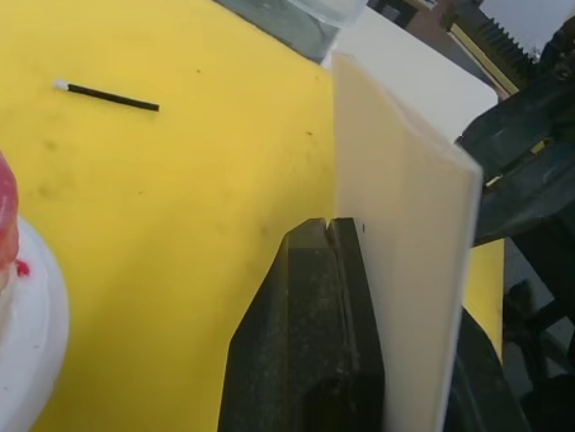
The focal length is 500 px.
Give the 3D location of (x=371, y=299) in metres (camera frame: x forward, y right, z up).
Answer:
(0.066, 0.011, -0.011)

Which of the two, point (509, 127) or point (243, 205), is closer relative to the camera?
point (509, 127)

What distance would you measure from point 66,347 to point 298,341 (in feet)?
0.439

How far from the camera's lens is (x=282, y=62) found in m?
0.360

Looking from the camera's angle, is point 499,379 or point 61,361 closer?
point 499,379

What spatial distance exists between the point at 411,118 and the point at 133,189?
184 mm

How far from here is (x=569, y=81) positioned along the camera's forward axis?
0.144 meters

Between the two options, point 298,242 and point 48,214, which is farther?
point 48,214

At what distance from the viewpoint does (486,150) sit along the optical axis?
139 millimetres

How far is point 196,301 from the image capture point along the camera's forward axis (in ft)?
0.662

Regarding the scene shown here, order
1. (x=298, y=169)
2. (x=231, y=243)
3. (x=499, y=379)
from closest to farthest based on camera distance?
(x=499, y=379)
(x=231, y=243)
(x=298, y=169)

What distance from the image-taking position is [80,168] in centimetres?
21.7

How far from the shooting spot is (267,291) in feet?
0.237

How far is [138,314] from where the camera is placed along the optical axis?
0.613 ft

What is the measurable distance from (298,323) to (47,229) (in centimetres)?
15.8

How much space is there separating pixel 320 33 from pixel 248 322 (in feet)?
1.191

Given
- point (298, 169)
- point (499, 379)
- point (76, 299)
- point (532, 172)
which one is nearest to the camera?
point (499, 379)

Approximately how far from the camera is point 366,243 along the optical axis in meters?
0.070

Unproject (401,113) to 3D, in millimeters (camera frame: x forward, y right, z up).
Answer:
(61, 14, 13)

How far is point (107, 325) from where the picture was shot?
0.587ft

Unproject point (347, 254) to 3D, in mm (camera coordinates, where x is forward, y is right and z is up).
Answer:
(72, 9, -6)

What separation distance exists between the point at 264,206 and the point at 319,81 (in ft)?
0.492

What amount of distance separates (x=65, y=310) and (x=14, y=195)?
52 mm
